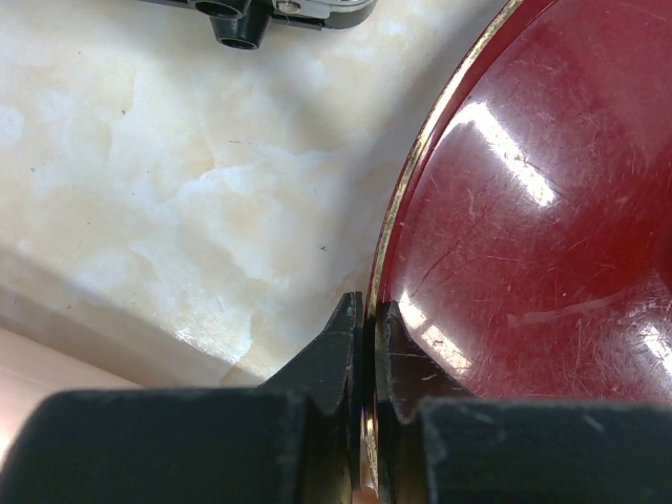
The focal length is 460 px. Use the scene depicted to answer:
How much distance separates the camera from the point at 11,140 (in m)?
0.140

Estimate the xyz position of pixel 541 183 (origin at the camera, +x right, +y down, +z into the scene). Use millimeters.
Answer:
(67, -22, 143)

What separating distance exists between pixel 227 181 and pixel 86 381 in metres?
0.071

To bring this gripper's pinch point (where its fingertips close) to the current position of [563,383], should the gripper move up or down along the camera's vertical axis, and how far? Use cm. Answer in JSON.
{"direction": "down", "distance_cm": 2.7}

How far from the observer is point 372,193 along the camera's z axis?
0.148 m

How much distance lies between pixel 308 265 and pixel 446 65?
0.078 metres

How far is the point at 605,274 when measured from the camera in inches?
5.81

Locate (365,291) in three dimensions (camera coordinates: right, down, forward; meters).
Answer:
(0.010, 0.013, 0.154)

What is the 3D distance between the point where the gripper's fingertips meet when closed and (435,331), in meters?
0.023

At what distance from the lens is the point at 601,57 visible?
5.36 inches

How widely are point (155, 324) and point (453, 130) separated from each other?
0.114m

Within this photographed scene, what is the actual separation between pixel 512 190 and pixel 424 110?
0.038 m

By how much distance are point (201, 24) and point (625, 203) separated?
146 millimetres

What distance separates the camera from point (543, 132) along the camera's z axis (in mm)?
140

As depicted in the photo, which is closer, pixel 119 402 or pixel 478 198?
pixel 119 402

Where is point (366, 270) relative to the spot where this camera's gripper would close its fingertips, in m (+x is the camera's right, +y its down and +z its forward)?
(0.000, -0.013, 0.004)

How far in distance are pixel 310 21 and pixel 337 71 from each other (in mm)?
21

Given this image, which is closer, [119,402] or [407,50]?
[119,402]

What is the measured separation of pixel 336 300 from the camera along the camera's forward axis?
0.154 meters

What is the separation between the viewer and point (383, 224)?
14.3 cm

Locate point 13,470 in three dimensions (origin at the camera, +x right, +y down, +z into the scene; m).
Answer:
(-0.022, 0.015, 0.033)

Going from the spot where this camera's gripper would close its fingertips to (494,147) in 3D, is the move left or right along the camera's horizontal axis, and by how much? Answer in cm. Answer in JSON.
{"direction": "right", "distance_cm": 3.9}

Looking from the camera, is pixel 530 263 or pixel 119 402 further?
pixel 530 263

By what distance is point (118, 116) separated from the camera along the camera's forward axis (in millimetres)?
140

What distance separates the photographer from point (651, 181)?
0.143 m
